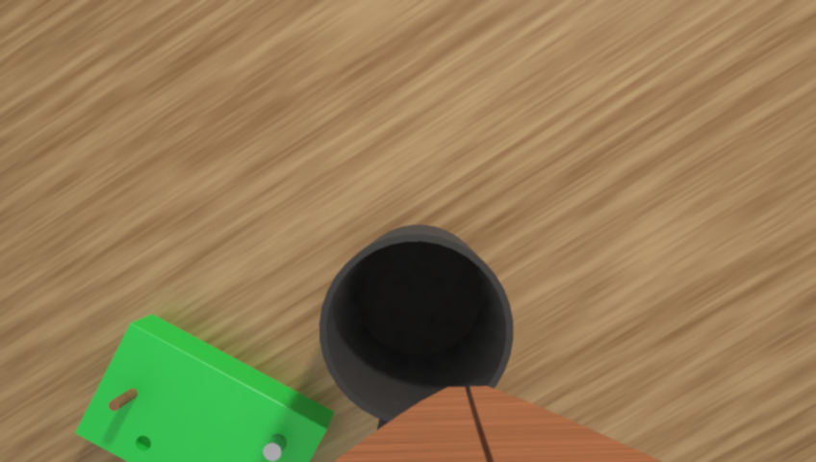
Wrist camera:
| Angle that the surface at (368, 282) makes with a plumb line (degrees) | 90° |
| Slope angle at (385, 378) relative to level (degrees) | 90° |
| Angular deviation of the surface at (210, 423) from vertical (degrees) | 90° |
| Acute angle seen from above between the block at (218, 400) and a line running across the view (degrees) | 28° |
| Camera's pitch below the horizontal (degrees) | 87° |
